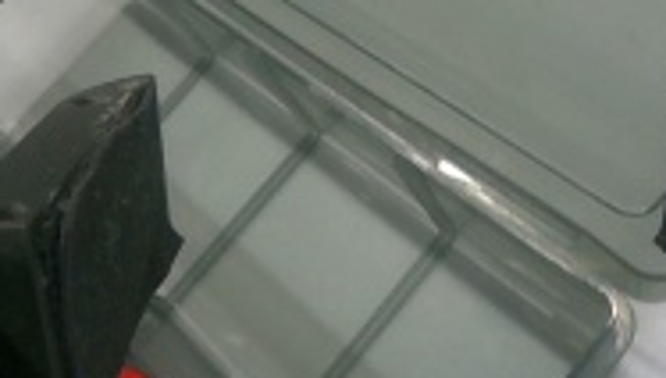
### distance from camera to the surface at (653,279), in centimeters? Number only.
16.6

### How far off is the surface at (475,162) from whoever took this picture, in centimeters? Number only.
19.2

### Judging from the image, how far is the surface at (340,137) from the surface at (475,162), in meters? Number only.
0.038

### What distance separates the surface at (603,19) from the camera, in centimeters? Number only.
19.4

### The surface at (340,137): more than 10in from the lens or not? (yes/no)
No.

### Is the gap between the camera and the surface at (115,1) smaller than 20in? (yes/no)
Yes.

